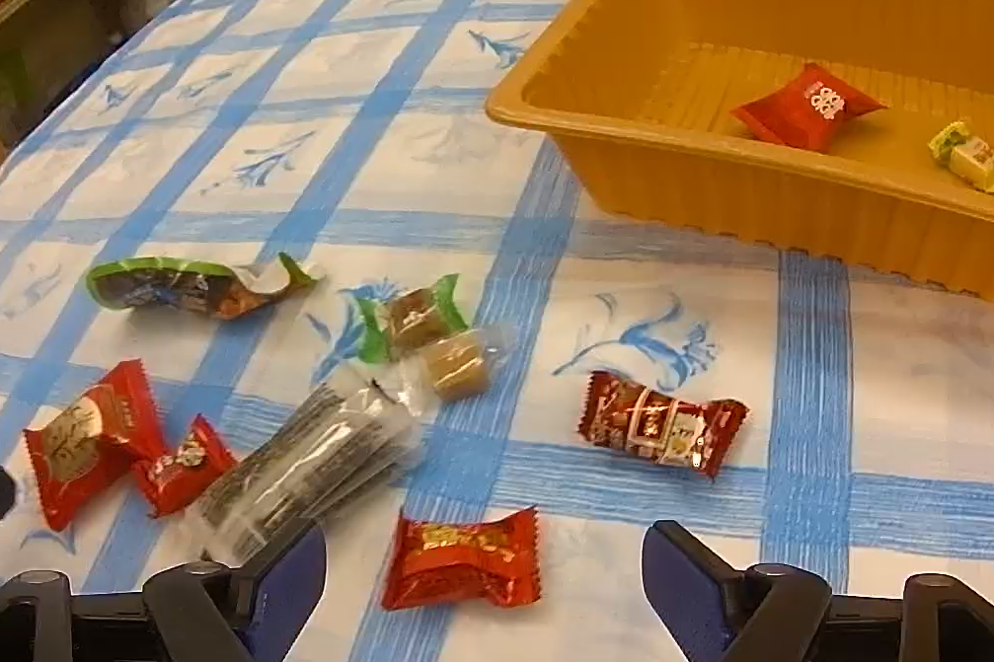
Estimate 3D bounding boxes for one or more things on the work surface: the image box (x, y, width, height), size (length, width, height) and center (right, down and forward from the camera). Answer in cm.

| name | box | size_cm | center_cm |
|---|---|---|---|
| dark red candy bar | [578, 371, 170, 108] | [5.2, 2.9, 1.7] | [5.3, 3.1, 23.8] |
| clear plastic snack packet | [184, 365, 236, 202] | [8.4, 4.1, 2.3] | [-6.6, 5.3, 24.6] |

